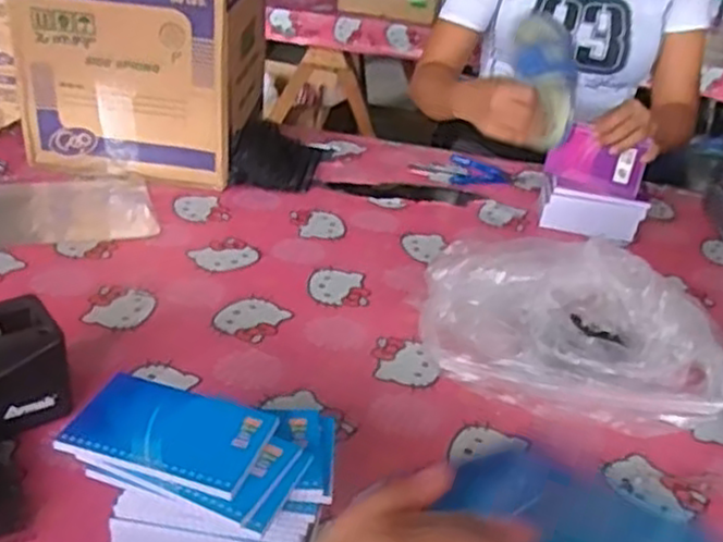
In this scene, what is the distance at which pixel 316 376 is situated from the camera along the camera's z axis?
0.808m

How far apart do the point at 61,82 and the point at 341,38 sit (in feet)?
4.389

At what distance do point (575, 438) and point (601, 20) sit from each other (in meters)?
0.800

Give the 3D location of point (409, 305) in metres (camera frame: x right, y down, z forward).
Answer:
(0.057, 0.041, 0.934)

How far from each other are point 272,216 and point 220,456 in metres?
0.611

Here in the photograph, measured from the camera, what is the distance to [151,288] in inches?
36.17

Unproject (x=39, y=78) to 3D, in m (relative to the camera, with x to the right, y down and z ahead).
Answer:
(-0.452, -0.270, 1.110)

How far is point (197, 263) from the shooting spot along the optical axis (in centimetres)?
98.4

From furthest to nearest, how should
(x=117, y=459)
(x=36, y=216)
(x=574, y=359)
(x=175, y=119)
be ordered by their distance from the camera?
1. (x=175, y=119)
2. (x=36, y=216)
3. (x=574, y=359)
4. (x=117, y=459)

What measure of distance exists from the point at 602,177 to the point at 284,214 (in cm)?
45.8

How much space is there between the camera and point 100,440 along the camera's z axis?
1.753 ft

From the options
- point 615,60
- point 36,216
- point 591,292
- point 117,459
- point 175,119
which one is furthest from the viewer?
point 615,60

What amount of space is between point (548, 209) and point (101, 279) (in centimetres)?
63.0

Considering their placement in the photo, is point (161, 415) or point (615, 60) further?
point (615, 60)

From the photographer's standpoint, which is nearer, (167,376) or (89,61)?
(167,376)

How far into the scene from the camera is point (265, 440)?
0.554m

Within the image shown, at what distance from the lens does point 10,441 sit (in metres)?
0.669

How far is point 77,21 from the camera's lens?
3.501ft

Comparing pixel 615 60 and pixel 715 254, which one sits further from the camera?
pixel 615 60

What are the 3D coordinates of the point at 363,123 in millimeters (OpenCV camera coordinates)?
(5, -484, 2599)

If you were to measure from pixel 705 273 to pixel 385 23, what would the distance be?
1.410 meters

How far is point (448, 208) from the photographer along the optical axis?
3.894 ft

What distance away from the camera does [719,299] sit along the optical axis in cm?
109.0
